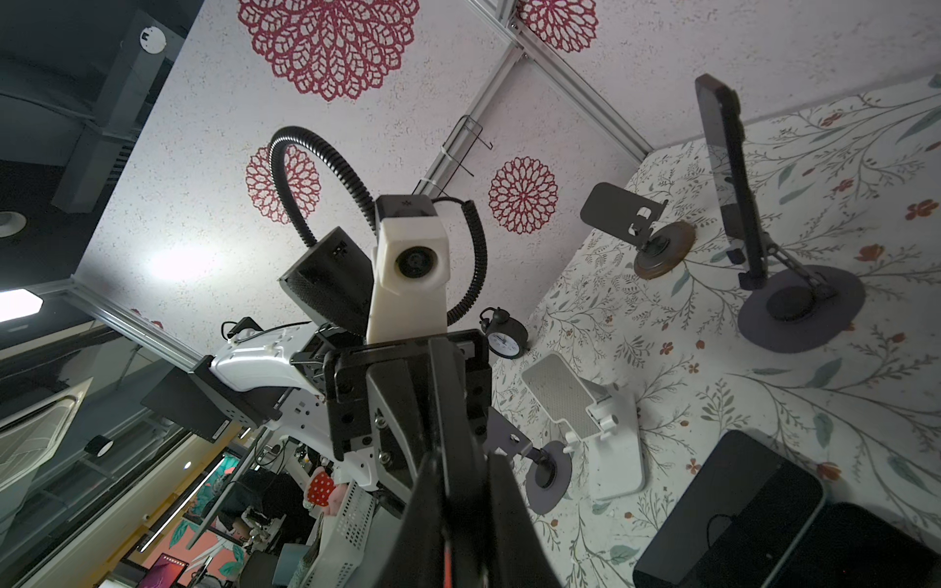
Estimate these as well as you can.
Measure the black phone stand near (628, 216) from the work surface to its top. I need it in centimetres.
It stands 12.0 centimeters high.
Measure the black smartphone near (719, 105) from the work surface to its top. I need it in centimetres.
Its top is 19.1 centimeters up.
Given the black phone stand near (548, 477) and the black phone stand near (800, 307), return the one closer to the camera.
The nearer one is the black phone stand near (800, 307).
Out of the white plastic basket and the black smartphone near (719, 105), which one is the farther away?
That would be the white plastic basket.
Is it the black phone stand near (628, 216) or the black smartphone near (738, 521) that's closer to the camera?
It's the black smartphone.
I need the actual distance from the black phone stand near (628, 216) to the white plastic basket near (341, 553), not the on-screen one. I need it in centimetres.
It's about 94.4 centimeters.
